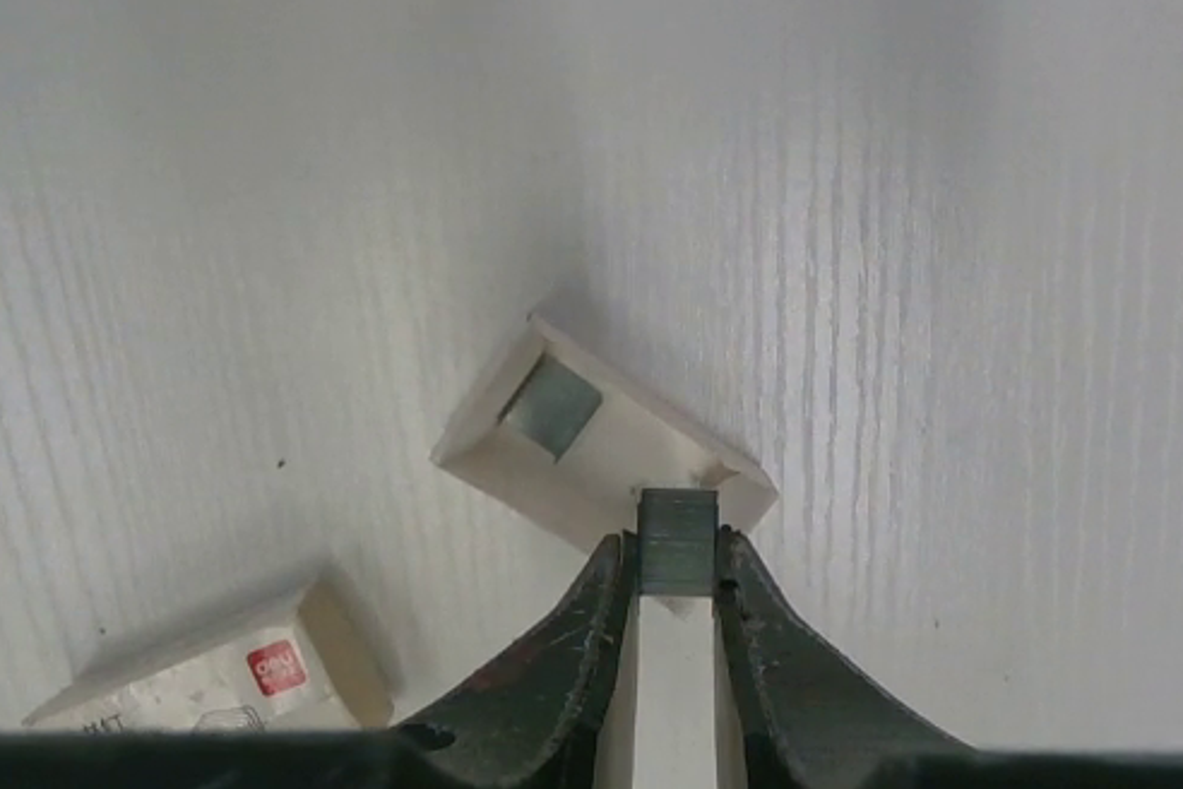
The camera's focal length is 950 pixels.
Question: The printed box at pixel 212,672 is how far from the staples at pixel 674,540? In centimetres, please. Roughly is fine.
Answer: ~9 centimetres

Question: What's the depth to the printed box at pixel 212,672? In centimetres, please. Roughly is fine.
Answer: The camera is 16 centimetres from the printed box at pixel 212,672.

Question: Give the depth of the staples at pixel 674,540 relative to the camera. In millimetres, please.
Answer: 147 millimetres, roughly.

